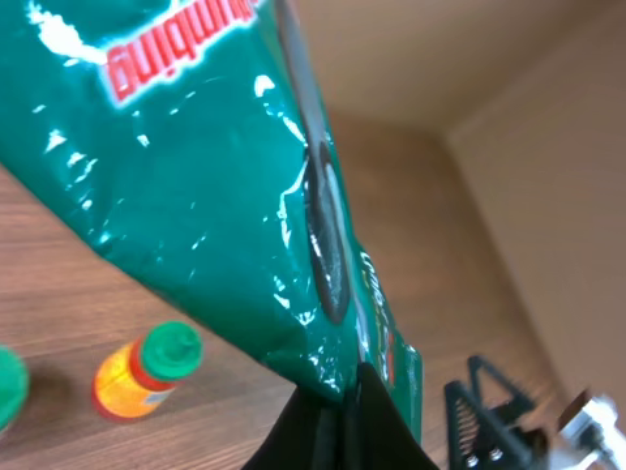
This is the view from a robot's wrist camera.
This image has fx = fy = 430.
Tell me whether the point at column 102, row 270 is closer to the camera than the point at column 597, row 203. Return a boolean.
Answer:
True
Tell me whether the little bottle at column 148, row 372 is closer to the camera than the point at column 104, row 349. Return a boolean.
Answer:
True
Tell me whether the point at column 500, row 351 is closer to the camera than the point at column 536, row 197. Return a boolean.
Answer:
True
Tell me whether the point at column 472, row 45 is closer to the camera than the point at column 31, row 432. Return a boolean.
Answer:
False
